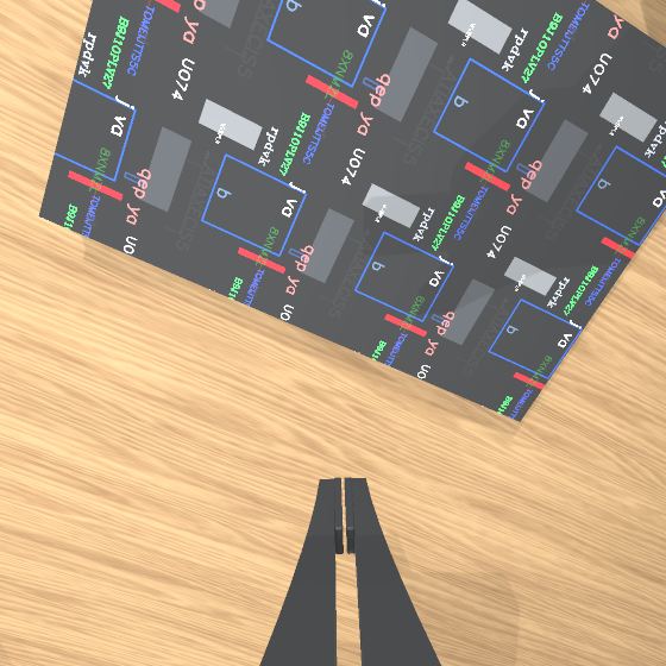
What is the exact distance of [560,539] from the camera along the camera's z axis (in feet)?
0.927

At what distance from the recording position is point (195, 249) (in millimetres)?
187

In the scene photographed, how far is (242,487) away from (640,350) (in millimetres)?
245

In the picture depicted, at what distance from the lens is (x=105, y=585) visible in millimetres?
277

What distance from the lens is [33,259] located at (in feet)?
0.680

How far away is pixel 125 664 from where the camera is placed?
0.301m

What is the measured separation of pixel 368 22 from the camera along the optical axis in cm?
16.2

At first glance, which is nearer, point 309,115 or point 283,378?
point 309,115

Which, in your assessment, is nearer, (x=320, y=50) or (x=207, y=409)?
(x=320, y=50)

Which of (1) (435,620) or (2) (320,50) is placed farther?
(1) (435,620)

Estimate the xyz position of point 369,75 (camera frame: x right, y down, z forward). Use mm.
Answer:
(14, -102, 168)

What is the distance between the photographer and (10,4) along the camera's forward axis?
17.4 centimetres

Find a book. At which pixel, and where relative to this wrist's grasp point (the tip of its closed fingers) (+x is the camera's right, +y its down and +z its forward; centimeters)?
(376, 169), offset (1.5, -11.9, 4.6)

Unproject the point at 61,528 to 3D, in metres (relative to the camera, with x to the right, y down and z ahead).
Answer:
(-0.168, 0.121, 0.260)

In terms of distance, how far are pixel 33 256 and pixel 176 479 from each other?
144 mm

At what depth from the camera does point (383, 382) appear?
0.238 m

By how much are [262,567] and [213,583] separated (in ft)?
0.115

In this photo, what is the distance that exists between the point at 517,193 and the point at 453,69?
0.188 ft
